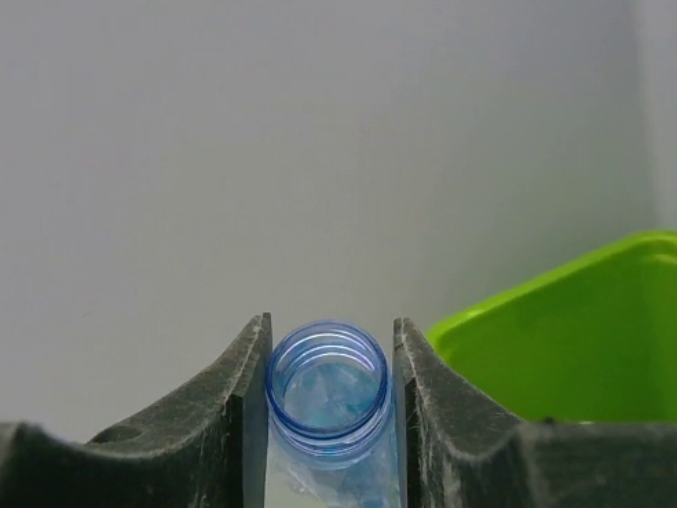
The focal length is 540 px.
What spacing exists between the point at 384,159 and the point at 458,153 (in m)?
0.078

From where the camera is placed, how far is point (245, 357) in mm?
114

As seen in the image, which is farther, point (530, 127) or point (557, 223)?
point (557, 223)

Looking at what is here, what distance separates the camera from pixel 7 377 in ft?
1.955

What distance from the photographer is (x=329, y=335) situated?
5.79 inches

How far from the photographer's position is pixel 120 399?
62.9cm

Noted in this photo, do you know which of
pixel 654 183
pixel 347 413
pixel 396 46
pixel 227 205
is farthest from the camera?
pixel 654 183

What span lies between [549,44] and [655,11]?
100 millimetres

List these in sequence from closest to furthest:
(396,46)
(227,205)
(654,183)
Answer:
(396,46) → (227,205) → (654,183)

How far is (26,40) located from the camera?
0.456m

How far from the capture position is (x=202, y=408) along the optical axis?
0.087m

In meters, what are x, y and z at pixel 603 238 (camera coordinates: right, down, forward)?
(0.307, -0.018, 0.609)

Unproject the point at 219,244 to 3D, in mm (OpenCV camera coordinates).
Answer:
(-123, -10, 568)

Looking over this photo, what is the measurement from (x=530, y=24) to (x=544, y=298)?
0.890 feet

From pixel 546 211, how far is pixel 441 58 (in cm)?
20.7

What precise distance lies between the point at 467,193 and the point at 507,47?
150mm

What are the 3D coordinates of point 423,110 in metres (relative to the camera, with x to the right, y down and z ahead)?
(0.085, -0.143, 0.536)

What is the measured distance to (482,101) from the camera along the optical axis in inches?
21.21

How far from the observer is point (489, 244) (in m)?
0.600

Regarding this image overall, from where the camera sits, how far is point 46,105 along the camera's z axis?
1.576ft

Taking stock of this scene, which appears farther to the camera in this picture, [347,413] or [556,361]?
[556,361]

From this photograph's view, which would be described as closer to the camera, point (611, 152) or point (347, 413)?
point (347, 413)

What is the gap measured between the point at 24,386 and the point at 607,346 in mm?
650
